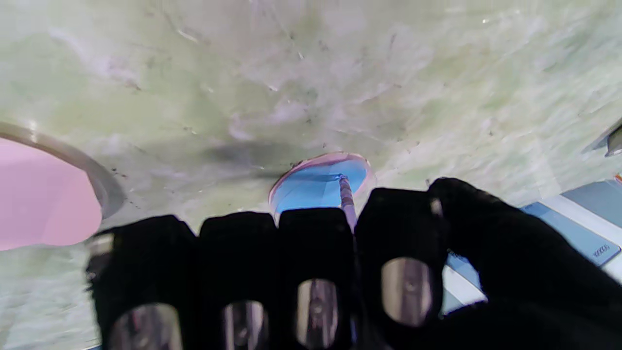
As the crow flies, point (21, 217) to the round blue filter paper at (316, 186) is 17.1cm.
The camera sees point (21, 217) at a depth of 13.2cm.
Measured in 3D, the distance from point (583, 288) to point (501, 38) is 14.5cm.
